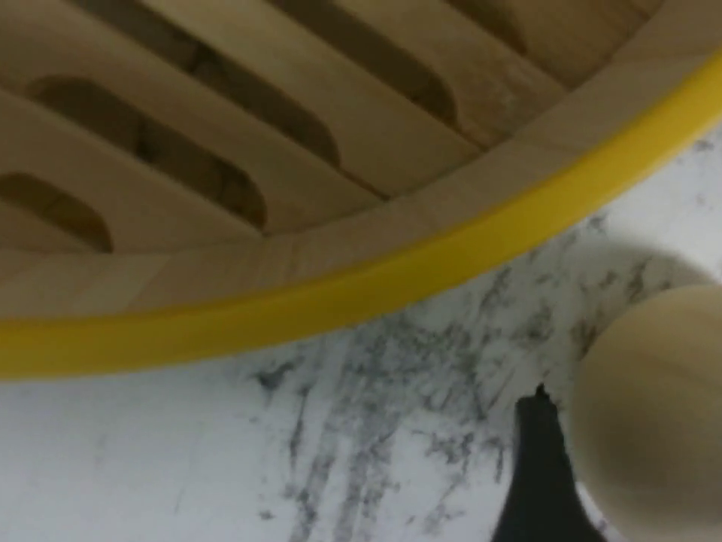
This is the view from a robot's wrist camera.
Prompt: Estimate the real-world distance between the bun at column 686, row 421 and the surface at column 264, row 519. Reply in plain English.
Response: That's roughly 8.7 cm.

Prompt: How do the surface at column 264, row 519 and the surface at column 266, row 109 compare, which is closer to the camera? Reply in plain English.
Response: Looks like the surface at column 266, row 109.

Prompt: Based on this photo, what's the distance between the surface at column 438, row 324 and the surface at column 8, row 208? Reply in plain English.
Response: Around 7.8 cm, point to point.

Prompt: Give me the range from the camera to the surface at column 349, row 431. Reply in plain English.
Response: Depth: 14.2 cm.

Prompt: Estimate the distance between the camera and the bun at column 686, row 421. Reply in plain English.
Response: Its depth is about 11.0 cm.

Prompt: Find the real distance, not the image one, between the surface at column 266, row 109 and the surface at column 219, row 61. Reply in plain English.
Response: About 0.9 cm.

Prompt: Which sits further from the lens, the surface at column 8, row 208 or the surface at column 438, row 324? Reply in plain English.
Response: The surface at column 438, row 324 is further away.

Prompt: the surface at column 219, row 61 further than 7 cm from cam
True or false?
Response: True

